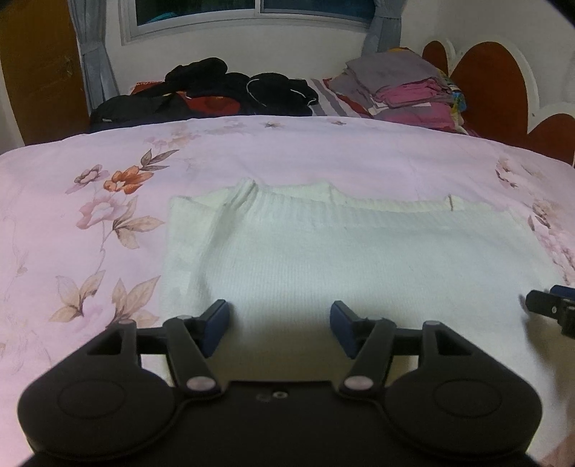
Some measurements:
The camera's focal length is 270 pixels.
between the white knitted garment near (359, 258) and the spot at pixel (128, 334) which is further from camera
The white knitted garment near (359, 258).
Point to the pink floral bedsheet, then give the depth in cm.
(90, 215), 21.6 centimeters
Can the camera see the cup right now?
No.
